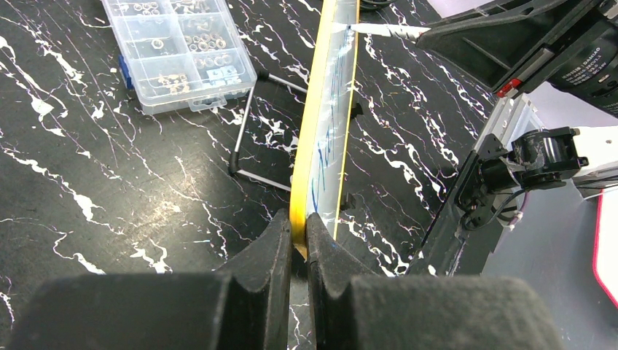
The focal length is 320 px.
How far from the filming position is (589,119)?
682 mm

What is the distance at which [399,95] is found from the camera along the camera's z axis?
0.542 m

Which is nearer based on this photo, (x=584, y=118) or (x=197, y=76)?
(x=197, y=76)

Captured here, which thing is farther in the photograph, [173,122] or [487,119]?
[487,119]

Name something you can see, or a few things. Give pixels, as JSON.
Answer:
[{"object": "clear plastic compartment box", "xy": [178, 51]}, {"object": "wire stand", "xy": [244, 124]}, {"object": "board", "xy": [324, 138]}]

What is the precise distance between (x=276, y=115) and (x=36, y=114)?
257 mm

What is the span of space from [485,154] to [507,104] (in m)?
0.191

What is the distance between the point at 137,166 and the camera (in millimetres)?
334

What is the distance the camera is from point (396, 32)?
0.917 ft

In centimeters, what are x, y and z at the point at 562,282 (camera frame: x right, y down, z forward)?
(50.6, 20.4, 60.7)

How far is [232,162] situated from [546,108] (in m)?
0.753

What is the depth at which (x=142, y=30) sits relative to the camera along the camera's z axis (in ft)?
1.047

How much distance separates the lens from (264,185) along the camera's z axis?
0.390 meters

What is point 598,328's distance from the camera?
61.8 cm

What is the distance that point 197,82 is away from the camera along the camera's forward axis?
333mm

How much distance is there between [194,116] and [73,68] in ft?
0.427

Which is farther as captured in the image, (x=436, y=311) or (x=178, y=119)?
(x=178, y=119)

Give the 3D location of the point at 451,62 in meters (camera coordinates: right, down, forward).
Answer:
(0.134, -0.105, 0.282)
